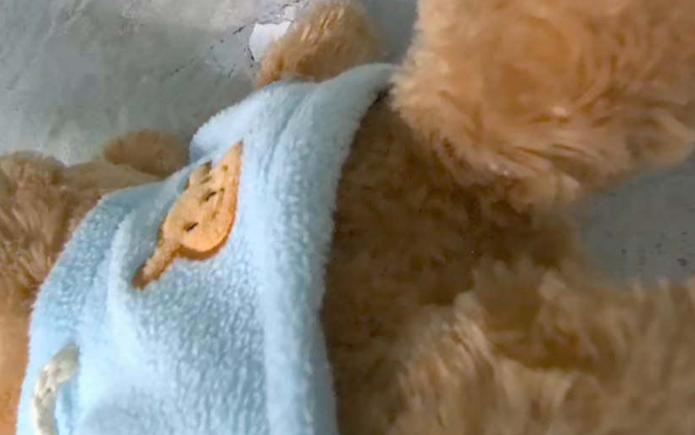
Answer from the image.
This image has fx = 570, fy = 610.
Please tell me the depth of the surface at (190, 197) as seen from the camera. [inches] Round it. roughly 5 in
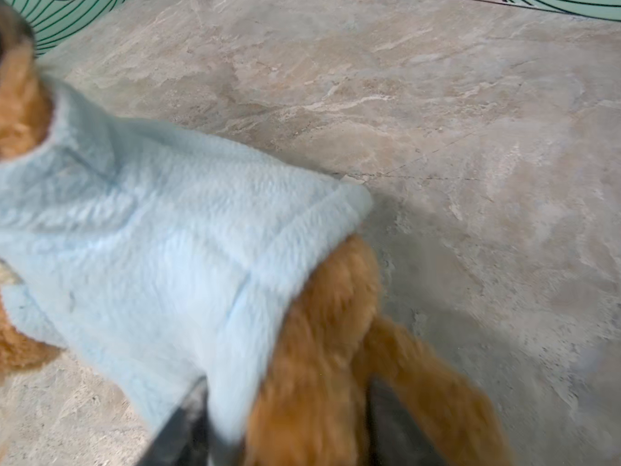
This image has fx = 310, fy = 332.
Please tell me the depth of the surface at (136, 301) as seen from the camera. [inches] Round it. roughly 3 in
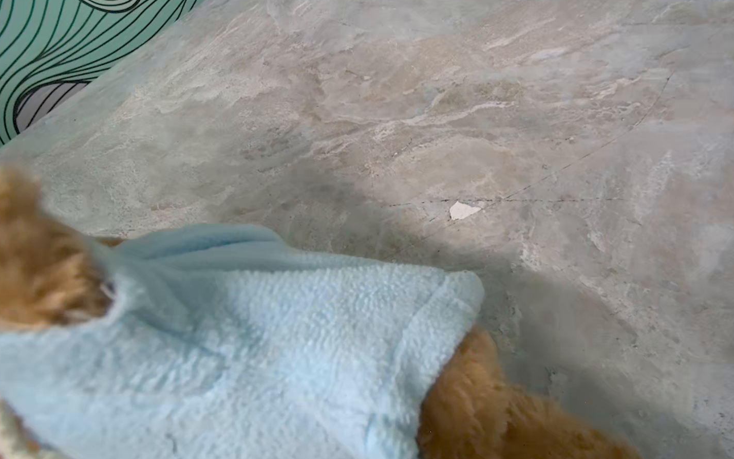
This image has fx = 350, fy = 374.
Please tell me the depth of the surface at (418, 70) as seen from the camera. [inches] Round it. roughly 14 in
